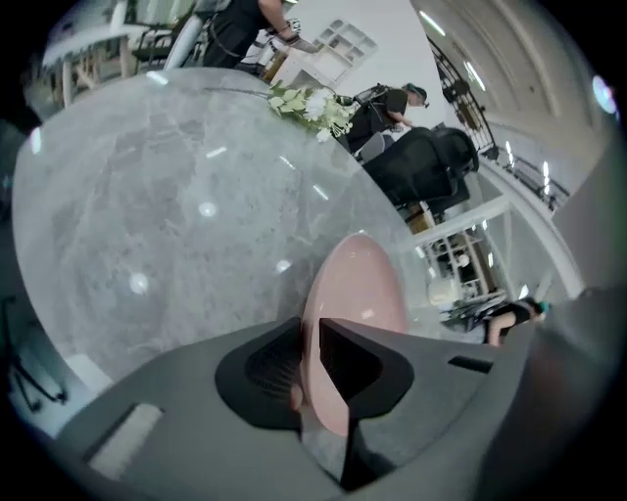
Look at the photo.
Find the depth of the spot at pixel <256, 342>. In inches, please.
Its depth is about 2.6 inches.
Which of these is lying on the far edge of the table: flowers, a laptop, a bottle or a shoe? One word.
Flowers
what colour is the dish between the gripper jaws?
light pink
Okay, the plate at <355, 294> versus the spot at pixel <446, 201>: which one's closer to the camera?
The closer one is the plate at <355, 294>.
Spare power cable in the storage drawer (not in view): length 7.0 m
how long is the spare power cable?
The spare power cable is 7.0 m long.
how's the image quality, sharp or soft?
a bit soft, with fisheye distortion
